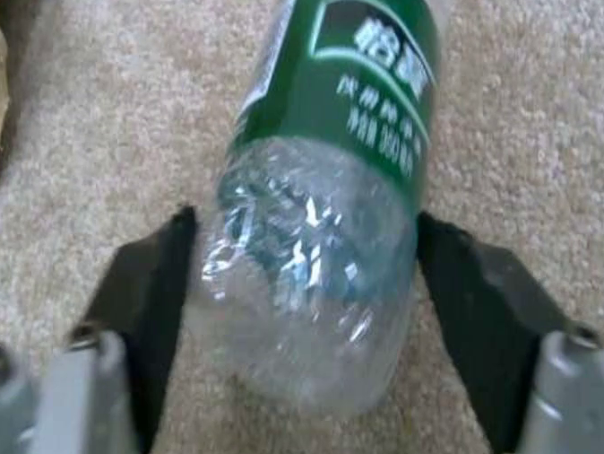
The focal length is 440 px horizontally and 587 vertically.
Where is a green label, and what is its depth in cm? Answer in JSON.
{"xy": [347, 72], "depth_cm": 11.6}
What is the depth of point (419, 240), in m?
0.127
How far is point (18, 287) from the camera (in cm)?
19.1
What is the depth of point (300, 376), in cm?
11.2
